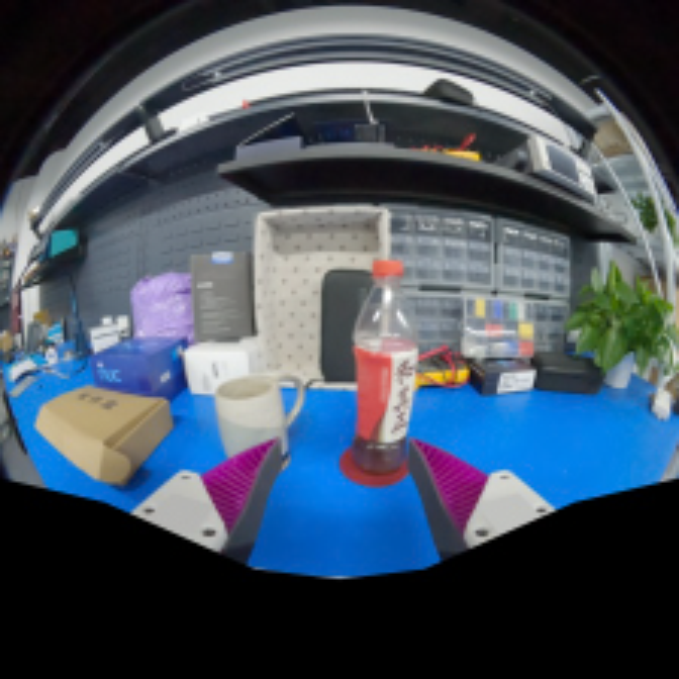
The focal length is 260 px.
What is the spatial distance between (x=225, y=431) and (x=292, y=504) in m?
0.104

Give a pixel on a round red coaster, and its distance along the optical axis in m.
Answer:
(377, 480), 0.263 m

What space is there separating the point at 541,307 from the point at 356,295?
488mm

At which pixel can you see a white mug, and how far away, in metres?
[253,413], 0.246 metres

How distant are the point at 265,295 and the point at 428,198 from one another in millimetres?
511

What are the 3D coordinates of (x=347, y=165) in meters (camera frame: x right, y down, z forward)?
(0.011, -0.325, 0.421)

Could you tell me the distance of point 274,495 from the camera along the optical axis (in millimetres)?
240

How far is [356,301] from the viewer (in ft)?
1.534

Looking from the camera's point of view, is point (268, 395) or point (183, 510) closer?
point (183, 510)

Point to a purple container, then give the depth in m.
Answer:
(162, 307), 0.518 m

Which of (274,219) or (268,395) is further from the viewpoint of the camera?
(274,219)

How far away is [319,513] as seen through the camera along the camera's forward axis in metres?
0.218

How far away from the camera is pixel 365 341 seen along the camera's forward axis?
0.755 feet

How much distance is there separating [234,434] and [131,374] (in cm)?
29.1

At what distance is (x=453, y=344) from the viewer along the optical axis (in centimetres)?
57.0

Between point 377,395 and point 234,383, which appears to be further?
point 234,383

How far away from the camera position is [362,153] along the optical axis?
14.69 inches

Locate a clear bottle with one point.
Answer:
[383,371]

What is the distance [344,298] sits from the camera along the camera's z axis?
0.469 metres

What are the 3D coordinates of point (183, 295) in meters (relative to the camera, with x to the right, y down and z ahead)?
(-0.368, -0.099, 0.534)

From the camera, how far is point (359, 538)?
186 millimetres

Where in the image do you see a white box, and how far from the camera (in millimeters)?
(210, 368), 461 millimeters

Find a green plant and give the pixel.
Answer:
[628, 319]
